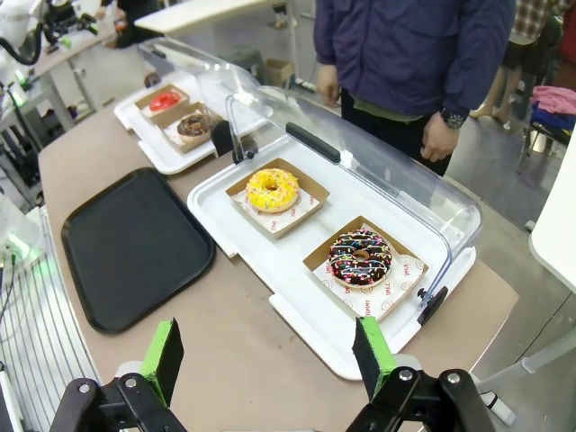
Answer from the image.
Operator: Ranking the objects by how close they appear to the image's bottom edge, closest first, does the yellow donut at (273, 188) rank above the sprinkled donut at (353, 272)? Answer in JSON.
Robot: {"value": "no"}
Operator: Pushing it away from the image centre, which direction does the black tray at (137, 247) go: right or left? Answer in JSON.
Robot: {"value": "left"}
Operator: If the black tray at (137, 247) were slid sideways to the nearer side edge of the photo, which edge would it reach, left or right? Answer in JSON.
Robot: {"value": "left"}
